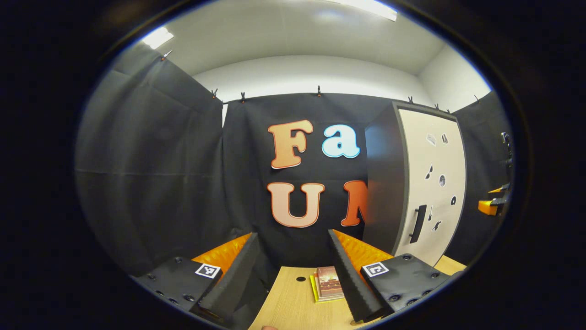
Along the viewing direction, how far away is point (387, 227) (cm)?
39.9 cm, roughly.

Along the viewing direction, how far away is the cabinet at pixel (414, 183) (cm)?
31.8 cm, roughly.

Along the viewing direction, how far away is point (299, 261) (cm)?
81.3 cm, roughly.

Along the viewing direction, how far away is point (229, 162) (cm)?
85.5 cm, roughly.

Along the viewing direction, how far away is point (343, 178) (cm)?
80.3 cm, roughly.

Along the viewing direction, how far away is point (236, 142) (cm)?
88.5 cm, roughly.

